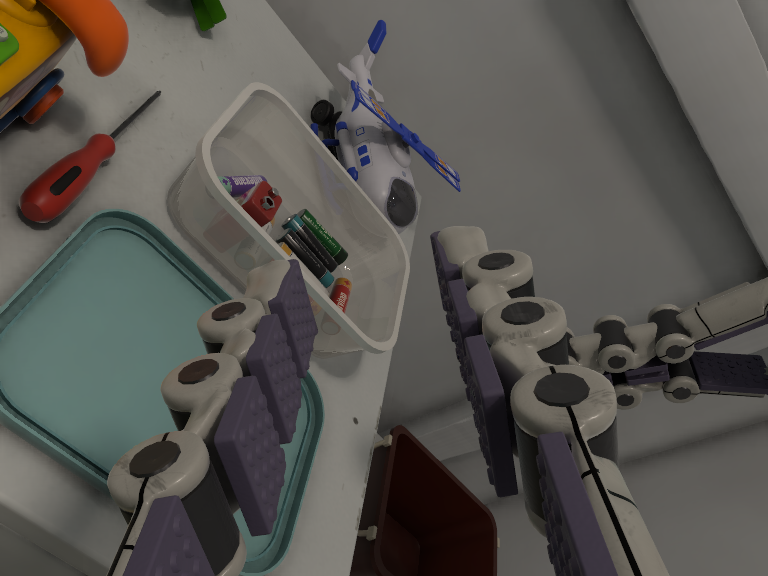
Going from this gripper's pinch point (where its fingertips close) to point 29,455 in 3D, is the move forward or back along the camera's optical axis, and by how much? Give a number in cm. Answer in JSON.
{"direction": "forward", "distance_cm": 10.0}

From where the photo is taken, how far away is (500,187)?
74.4cm

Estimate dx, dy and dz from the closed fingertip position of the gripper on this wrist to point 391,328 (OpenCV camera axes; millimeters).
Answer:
(8, 20, 274)

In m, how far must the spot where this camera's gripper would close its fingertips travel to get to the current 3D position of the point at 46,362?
0.19

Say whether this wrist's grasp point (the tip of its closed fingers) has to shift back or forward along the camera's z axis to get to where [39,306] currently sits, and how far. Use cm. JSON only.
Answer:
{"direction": "forward", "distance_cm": 12.9}

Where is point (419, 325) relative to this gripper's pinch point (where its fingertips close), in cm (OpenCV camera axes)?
(5.3, 4.6, 74.5)

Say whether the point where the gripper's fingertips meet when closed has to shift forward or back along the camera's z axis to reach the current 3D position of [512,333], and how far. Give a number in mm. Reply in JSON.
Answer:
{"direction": "back", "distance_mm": 41}

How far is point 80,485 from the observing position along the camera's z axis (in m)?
0.26

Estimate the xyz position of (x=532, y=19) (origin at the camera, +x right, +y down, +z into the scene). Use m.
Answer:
(0.148, -0.267, 0.627)

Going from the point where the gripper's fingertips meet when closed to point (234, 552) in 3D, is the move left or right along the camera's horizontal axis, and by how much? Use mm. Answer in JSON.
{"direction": "left", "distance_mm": 21}

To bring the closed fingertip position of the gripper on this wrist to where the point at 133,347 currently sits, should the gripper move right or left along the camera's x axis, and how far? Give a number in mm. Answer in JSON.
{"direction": "left", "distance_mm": 120}

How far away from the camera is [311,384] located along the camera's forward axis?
1.315 ft

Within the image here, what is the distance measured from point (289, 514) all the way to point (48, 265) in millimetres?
177

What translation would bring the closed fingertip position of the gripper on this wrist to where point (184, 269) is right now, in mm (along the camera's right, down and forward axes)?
(-111, -18, 210)

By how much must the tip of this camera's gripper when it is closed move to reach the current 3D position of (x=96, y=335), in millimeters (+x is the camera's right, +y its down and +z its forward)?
(-132, 15, 146)

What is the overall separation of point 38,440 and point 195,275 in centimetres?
13.6

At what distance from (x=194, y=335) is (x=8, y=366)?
101 mm

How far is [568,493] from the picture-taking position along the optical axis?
0.247 feet

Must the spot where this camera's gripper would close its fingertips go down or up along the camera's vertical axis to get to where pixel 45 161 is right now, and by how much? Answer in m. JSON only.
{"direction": "up", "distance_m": 0.071}

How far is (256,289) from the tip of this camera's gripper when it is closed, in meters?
0.03
